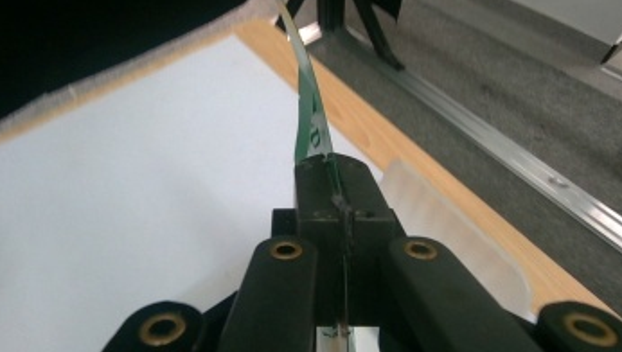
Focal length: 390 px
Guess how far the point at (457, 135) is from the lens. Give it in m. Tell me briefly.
Approximately 1.25 metres.
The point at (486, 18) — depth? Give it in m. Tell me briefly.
About 1.56 metres from the camera.
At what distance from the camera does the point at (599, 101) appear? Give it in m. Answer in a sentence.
It's 1.29 metres away.
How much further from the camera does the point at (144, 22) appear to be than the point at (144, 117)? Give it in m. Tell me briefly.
About 0.72 metres further away.
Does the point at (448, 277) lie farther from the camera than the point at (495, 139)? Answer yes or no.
No.
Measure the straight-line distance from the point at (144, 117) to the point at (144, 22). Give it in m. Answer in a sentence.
I get 0.88 metres.
